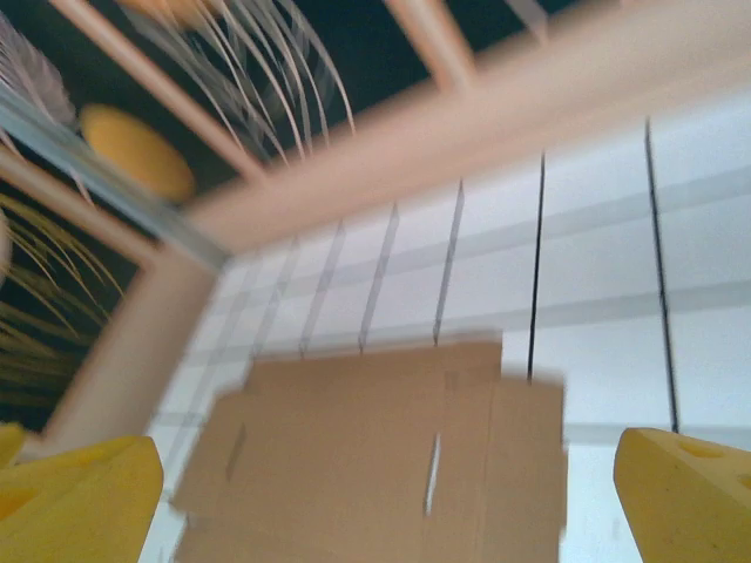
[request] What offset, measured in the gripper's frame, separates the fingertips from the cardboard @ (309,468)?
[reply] It needs 6.9 cm left, 29.9 cm down and 26.6 cm forward.
